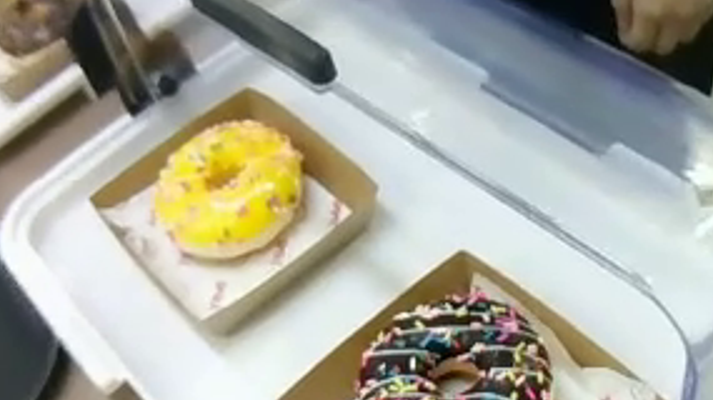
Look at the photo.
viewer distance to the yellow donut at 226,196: 51.1 centimeters
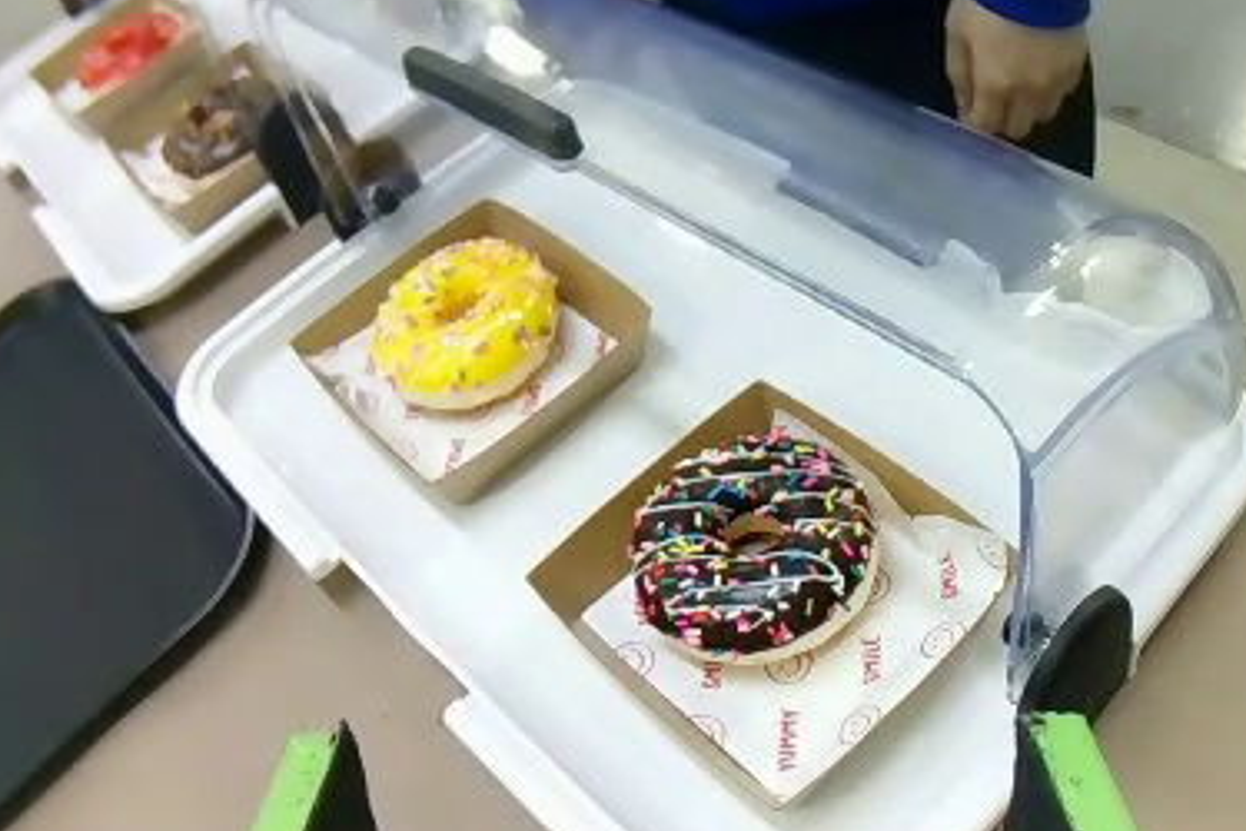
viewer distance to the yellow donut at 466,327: 54.2 centimeters
